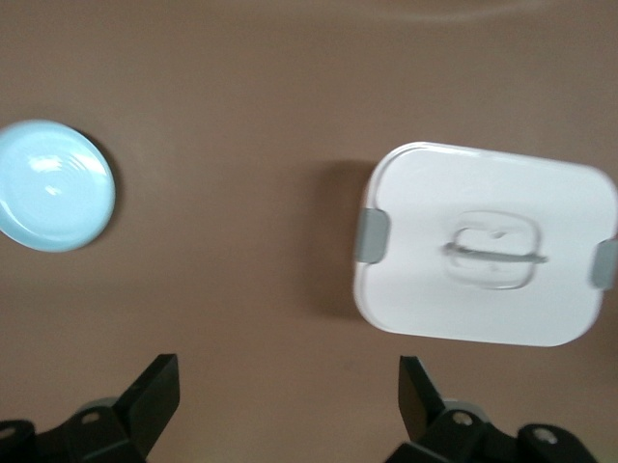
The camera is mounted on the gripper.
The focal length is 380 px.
Prompt: How far is the white lidded box at x=488, y=246 from where the picture was taken? Answer in mm.
Response: 465 millimeters

Prompt: sideways and vertical correction to aim the gripper at the white lidded box at x=488, y=246? Answer in mm.
Response: right: 229 millimeters, up: 22 millimeters

